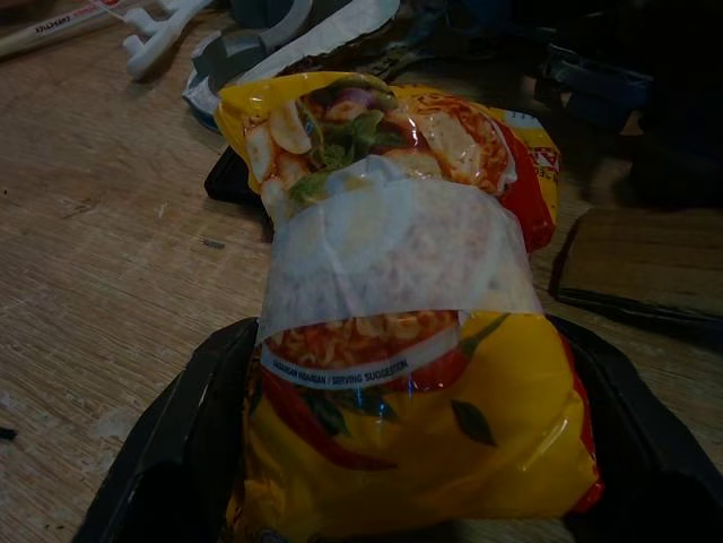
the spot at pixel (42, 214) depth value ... 171 millimetres
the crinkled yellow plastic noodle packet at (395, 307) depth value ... 70 millimetres
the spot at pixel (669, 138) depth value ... 123 millimetres
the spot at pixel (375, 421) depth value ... 67 millimetres
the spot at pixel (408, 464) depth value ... 67 millimetres
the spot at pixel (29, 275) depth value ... 150 millimetres
